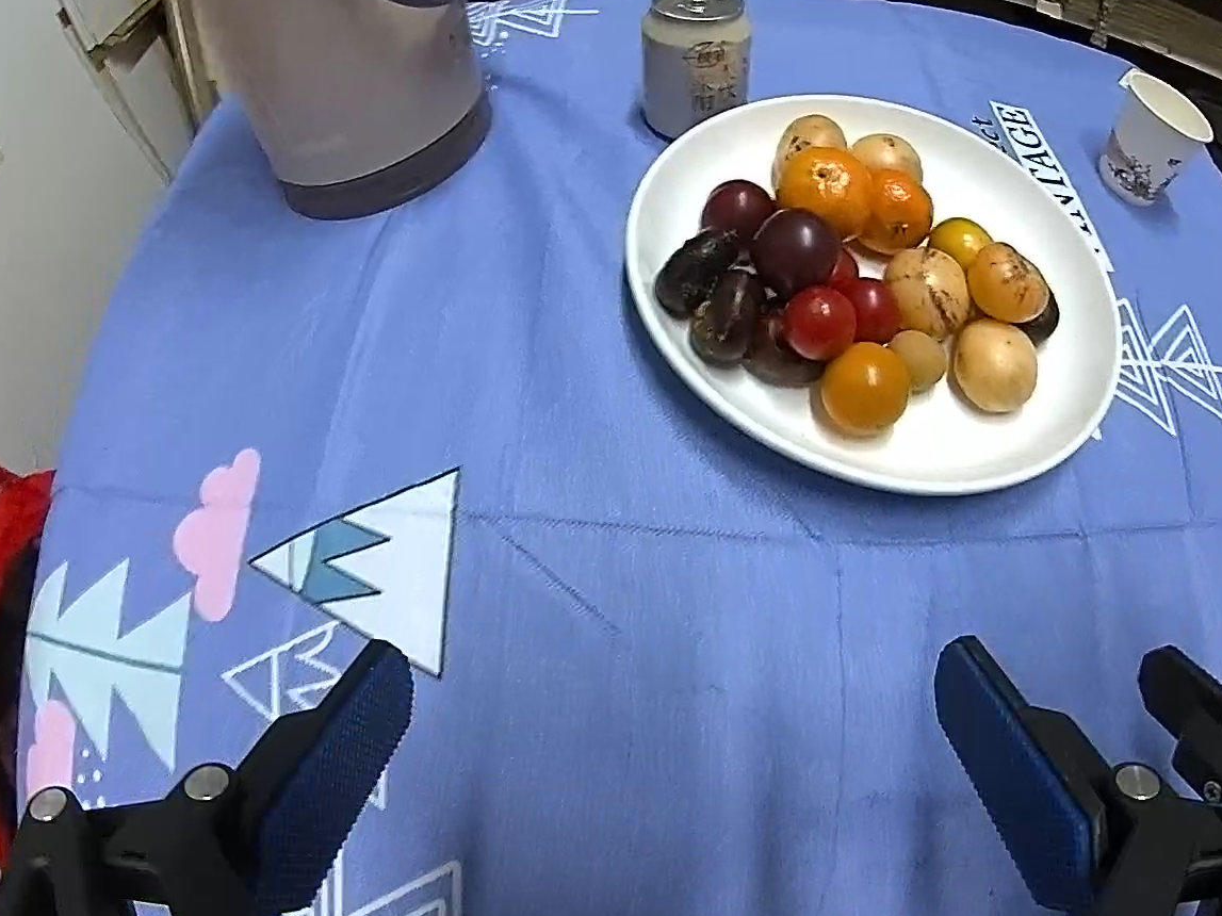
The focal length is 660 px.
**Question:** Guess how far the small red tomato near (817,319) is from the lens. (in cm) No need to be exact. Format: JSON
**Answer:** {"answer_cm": 25}

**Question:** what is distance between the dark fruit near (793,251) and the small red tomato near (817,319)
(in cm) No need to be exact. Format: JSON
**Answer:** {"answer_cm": 3}

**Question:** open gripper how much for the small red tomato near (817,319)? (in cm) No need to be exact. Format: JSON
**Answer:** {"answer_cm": 3}

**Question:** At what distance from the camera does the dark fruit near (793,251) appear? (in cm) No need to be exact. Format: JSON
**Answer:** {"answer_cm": 26}

